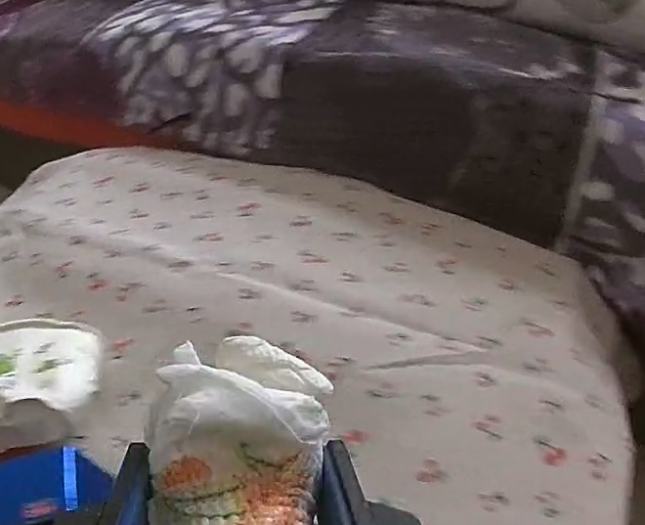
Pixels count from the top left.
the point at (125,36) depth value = 63 cm
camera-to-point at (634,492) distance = 53 cm
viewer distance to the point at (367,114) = 50 cm
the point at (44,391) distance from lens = 28 cm
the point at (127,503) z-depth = 9 cm
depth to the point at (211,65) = 57 cm
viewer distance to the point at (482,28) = 52 cm
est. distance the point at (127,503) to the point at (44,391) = 22 cm
